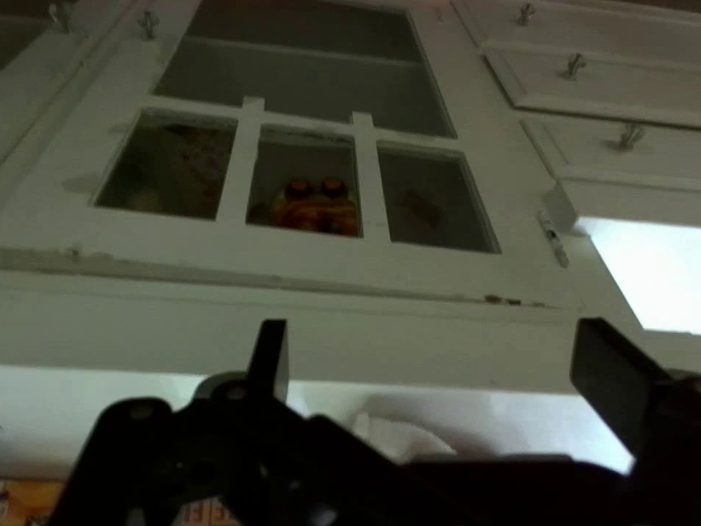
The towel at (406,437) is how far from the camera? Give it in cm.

34.2 centimetres

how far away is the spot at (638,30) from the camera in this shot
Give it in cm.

106.8 centimetres

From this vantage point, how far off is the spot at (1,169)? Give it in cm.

47.5 centimetres

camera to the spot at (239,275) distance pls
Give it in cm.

40.6 centimetres

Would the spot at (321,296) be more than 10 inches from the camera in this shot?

Yep

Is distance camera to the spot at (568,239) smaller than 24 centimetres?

Nope

